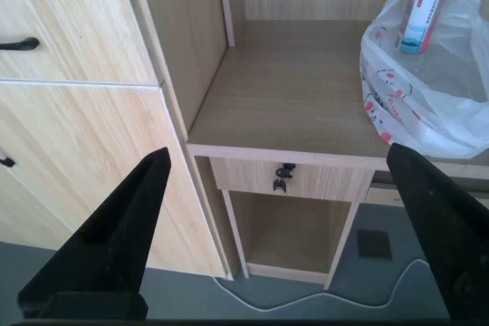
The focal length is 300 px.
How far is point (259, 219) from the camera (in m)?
0.938
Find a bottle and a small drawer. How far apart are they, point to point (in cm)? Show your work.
Bottle: at (419, 18), depth ≈ 46.1 cm
Small drawer: at (319, 182), depth ≈ 49.3 cm
Offset in the image plane ≈ 29.2 cm
Depth offset = 49.3 − 46.1 = 3.2 cm
Straight-line distance = √(offset in the image plane² + depth offset²) = √(29.2² + 3.2²) = 29.4 cm
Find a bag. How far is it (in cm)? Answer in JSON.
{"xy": [445, 95], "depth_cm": 33.7}
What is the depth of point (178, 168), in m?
0.503
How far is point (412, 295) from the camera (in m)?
0.876
